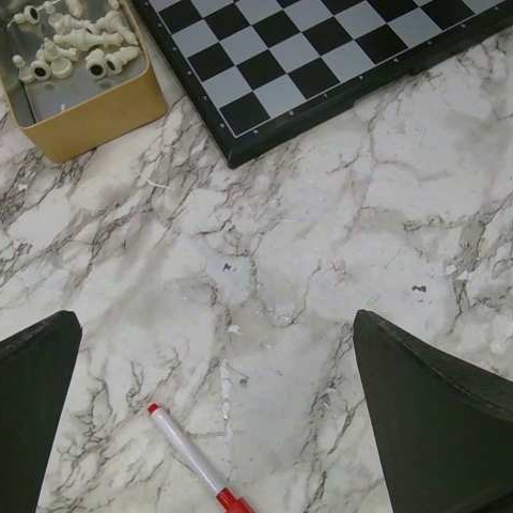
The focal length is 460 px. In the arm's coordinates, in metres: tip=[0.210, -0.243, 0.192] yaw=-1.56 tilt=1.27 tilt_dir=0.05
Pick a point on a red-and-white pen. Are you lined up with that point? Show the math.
Red-and-white pen: pixel (193, 459)
Going straight down, the gripper lands at: (261, 391)
Offset right in the image ≈ -0.044 m
Offset up in the image ≈ -0.043 m
Image right, in the arm's axes = (cos(yaw), sin(yaw)) = (cos(-1.56), sin(-1.56)) = (0.011, -1.000)
Image up, in the arm's axes = (-sin(yaw), cos(yaw)) = (1.000, 0.011)
Move = offset right × image right + offset up × image up = -0.044 × (0.011, -1.000) + (-0.043) × (1.000, 0.011) = (-0.043, 0.044) m
Target = tip + move = (0.210, -0.243) + (-0.043, 0.044) = (0.167, -0.199) m
Length of the move = √((-0.043)² + 0.044²) = 0.062 m
Lined up (within 0.02 m)? 0.062 ≥ 0.02, so no
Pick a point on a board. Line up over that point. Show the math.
Board: pixel (275, 61)
Going straight down, the gripper lands at: (261, 391)
Offset right in the image ≈ 0.021 m
Offset up in the image ≈ 0.261 m
Image right, in the arm's axes = (cos(yaw), sin(yaw)) = (cos(-1.56), sin(-1.56)) = (0.011, -1.000)
Image up, in the arm's axes = (-sin(yaw), cos(yaw)) = (1.000, 0.011)
Move = offset right × image right + offset up × image up = 0.021 × (0.011, -1.000) + 0.261 × (1.000, 0.011) = (0.261, -0.018) m
Target = tip + move = (0.210, -0.243) + (0.261, -0.018) = (0.471, -0.261) m
Length of the move = √(0.261² + (-0.018)²) = 0.262 m
Lined up already (within 0.02 m)? 0.262 ≥ 0.02, so no
